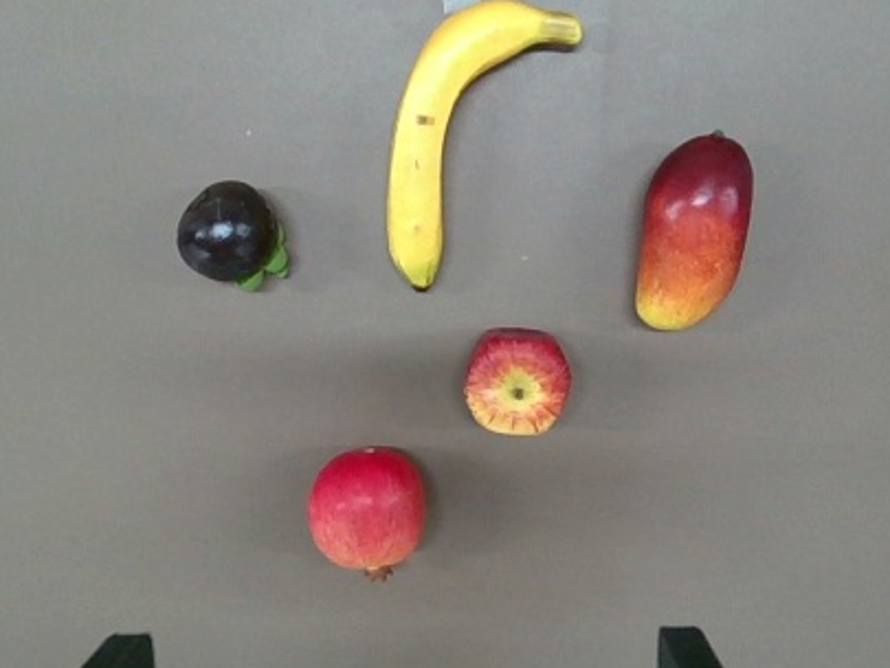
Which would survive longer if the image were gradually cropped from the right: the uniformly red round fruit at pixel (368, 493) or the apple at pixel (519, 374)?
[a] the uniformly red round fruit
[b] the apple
[a] the uniformly red round fruit
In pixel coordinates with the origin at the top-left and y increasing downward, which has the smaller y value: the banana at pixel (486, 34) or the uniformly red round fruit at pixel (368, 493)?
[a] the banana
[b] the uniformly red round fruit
[a] the banana
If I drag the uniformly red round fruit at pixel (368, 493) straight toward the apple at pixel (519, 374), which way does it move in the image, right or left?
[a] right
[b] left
[a] right
